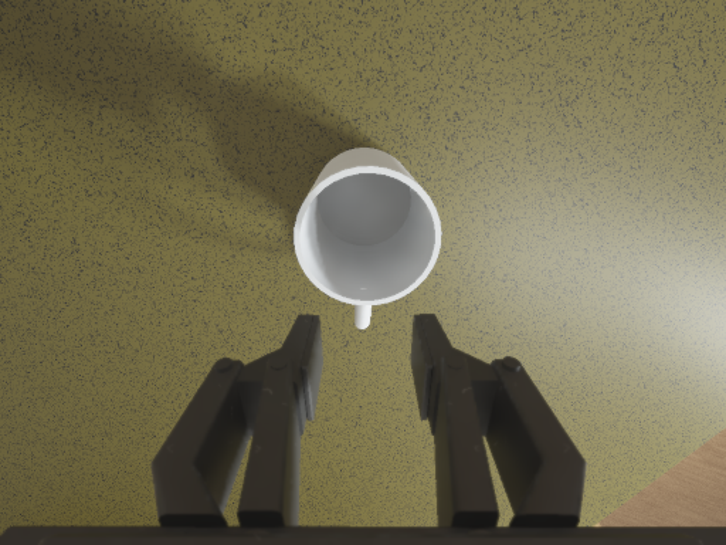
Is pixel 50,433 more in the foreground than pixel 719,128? no
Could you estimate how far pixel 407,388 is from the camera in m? 0.333 m
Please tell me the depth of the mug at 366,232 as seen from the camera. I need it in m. 0.256 m
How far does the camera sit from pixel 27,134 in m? 0.225 m
